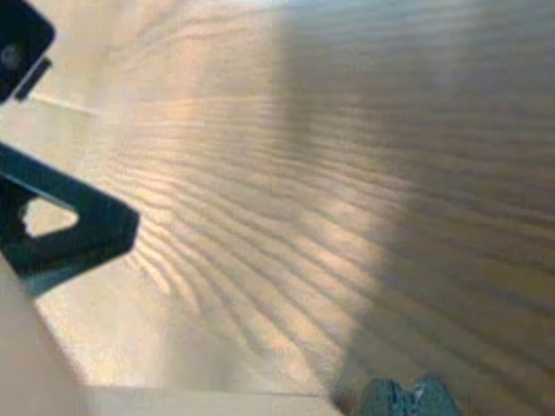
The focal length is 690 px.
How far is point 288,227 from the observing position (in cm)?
35.7

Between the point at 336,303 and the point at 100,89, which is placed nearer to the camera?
the point at 336,303

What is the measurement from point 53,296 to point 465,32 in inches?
27.42

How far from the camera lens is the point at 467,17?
25.5 centimetres

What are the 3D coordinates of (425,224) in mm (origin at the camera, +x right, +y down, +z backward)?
(57, 6, -255)

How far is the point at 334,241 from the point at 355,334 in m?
0.048

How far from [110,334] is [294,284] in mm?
309

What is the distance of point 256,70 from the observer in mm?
436

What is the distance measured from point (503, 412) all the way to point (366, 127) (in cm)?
14.6

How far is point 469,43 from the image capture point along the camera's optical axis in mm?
252

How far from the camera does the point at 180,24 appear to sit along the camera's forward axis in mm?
620

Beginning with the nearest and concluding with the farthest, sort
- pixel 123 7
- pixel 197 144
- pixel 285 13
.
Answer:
pixel 285 13
pixel 197 144
pixel 123 7

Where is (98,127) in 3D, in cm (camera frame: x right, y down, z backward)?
(-19.9, -9.3, -82.8)

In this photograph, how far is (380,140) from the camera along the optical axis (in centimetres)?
29.4

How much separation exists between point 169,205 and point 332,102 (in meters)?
0.229

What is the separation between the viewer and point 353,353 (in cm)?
28.2

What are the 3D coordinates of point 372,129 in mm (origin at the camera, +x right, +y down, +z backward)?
(43, -35, -301)

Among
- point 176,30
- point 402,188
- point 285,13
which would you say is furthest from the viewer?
point 176,30

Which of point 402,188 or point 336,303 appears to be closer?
point 402,188

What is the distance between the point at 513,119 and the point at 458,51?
47 mm

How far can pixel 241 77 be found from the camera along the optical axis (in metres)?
0.460

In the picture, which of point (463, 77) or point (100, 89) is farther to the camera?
point (100, 89)

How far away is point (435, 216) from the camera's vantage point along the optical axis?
25.0 cm
